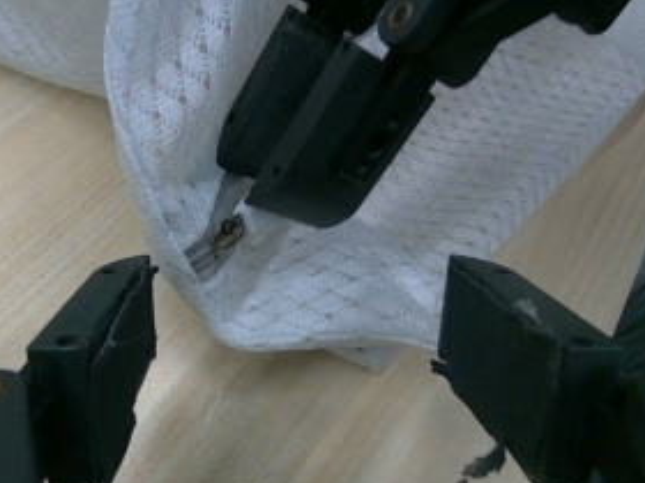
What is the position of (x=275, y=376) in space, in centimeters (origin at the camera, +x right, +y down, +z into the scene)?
(-1.2, 3.5, 12.8)

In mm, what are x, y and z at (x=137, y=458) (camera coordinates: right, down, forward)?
(-43, 51, 110)

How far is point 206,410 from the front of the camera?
0.392 feet

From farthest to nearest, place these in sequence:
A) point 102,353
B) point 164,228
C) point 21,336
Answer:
point 21,336 > point 164,228 > point 102,353

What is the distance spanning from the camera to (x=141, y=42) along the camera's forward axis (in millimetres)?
95

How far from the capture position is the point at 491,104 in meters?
0.188

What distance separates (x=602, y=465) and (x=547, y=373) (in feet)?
0.040

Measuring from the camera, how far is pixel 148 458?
0.111 m

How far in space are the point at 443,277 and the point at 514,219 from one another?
33mm

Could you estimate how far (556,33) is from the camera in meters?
0.199

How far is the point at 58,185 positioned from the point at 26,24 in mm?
60

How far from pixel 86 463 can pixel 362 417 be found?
0.258 feet

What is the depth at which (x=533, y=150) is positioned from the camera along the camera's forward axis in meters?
0.180

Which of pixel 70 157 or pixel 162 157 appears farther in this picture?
pixel 70 157

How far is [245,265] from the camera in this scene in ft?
0.398

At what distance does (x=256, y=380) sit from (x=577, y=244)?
11.2 cm

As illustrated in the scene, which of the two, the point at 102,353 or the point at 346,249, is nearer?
the point at 102,353

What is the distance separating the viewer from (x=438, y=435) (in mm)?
128

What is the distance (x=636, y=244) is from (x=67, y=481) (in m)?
0.178

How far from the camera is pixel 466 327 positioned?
0.086 metres

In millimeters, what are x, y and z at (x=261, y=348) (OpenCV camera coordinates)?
(-15, 26, 119)

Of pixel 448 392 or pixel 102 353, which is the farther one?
pixel 448 392

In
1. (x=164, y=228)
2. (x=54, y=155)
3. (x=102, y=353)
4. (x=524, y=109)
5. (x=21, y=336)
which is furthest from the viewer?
(x=524, y=109)
